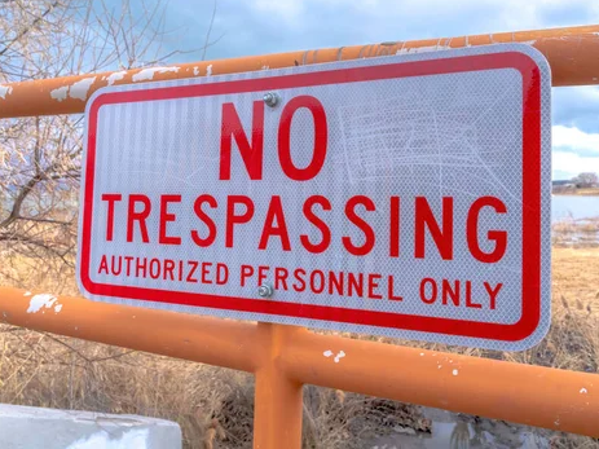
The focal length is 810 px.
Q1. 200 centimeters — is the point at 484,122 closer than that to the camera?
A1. Yes

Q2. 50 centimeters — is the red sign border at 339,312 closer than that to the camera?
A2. No

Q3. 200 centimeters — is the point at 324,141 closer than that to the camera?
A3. Yes

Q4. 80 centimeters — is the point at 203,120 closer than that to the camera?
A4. No

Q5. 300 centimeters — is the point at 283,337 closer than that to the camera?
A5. Yes

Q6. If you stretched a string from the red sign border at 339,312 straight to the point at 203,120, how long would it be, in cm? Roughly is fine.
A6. 34 centimeters

